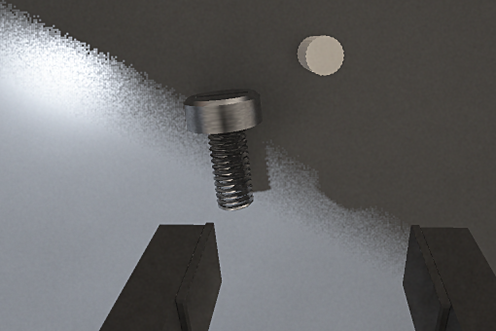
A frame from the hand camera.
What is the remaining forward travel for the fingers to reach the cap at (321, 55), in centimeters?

10

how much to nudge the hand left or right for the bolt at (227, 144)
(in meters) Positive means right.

-0.04

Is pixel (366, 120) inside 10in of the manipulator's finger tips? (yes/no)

Yes

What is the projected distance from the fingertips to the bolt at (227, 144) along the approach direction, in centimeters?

8

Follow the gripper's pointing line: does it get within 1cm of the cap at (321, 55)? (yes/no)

No

